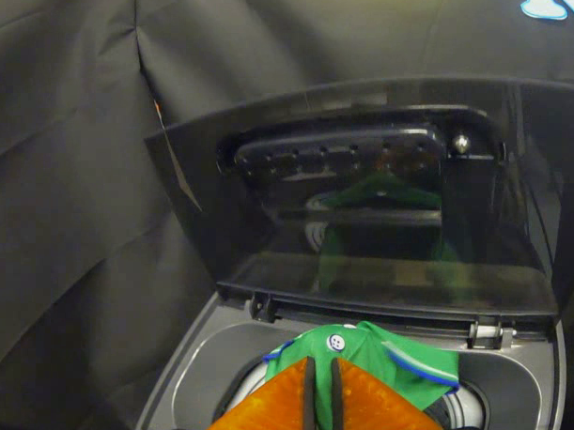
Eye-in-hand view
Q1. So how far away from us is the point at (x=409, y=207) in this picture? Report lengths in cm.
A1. 20.1 cm

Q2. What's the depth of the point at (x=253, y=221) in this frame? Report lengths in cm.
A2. 27.1 cm

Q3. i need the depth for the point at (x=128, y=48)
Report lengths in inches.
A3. 22.1 in

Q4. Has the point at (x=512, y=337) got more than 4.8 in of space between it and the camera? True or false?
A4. True

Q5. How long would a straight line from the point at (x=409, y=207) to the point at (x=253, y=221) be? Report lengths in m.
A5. 0.135 m

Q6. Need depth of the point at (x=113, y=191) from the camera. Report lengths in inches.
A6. 24.0 in

